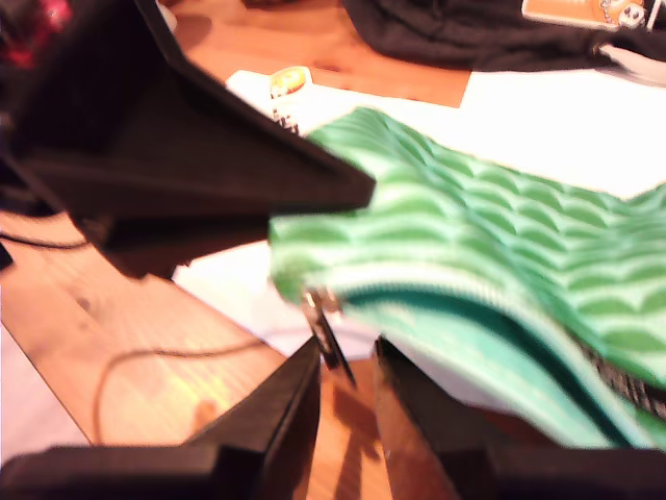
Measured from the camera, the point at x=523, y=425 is 19.5 centimetres away.
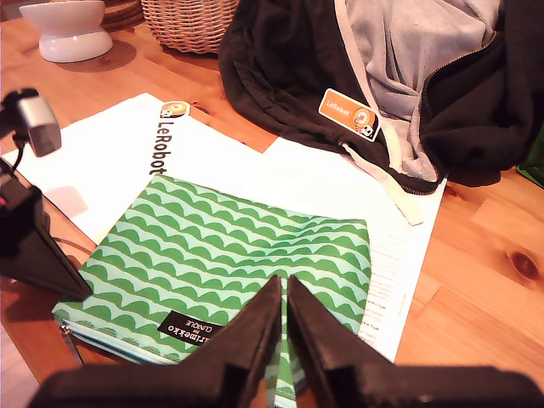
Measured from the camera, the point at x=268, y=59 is 54.7 centimetres away.
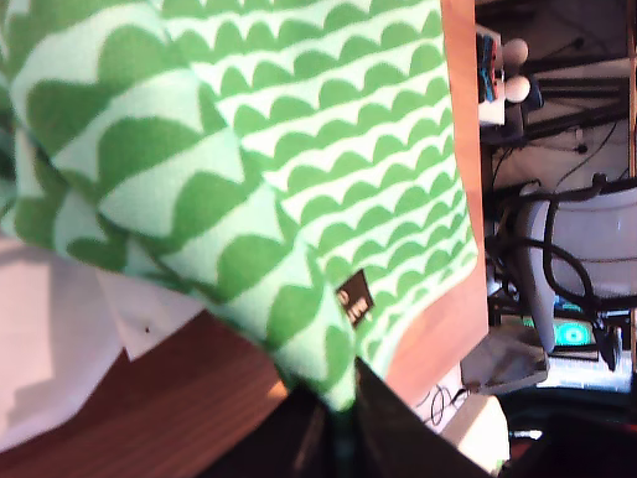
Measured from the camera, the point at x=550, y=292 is 222.1 centimetres away.
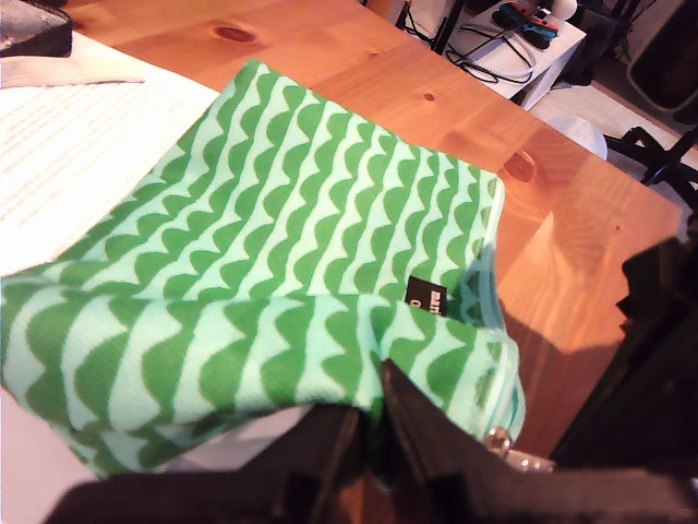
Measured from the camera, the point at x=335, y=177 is 23.4 centimetres away.
